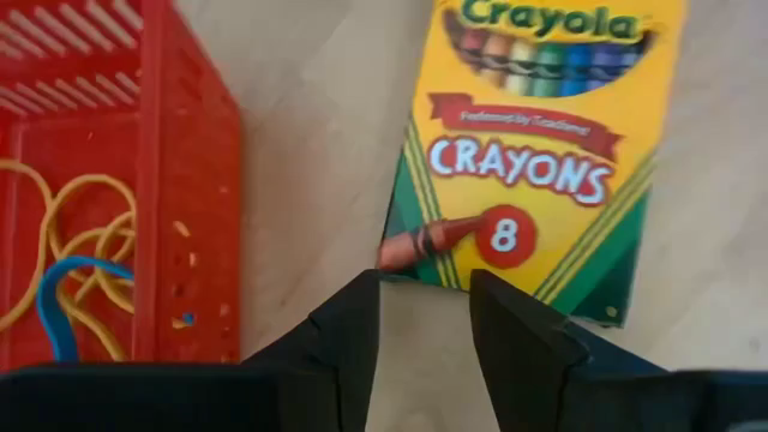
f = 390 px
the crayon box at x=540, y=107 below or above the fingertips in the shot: Above.
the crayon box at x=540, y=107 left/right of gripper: Right.
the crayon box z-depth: 11.1 cm.
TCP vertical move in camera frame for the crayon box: Up.
